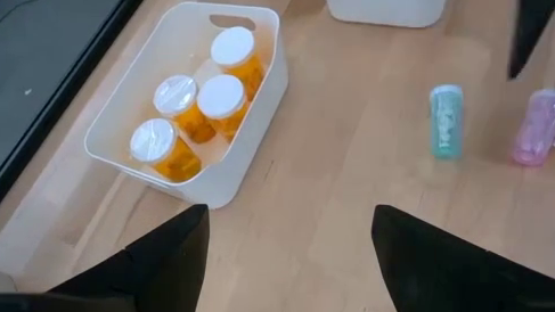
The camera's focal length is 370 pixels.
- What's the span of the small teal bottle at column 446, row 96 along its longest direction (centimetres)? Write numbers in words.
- Seven centimetres.
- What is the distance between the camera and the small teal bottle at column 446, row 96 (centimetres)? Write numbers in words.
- Thirty-three centimetres.
